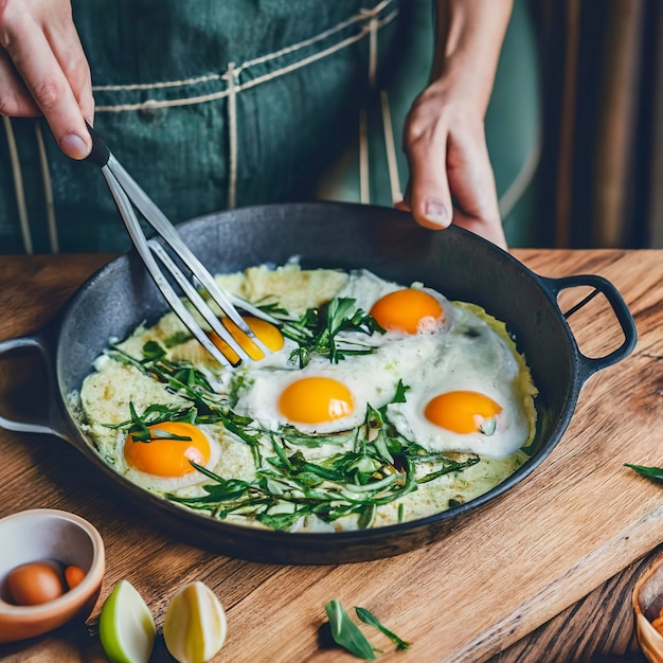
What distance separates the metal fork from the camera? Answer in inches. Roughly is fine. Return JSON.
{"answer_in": 30}

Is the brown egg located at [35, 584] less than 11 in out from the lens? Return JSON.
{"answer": false}

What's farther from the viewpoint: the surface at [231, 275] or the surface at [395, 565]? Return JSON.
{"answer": "surface at [231, 275]"}

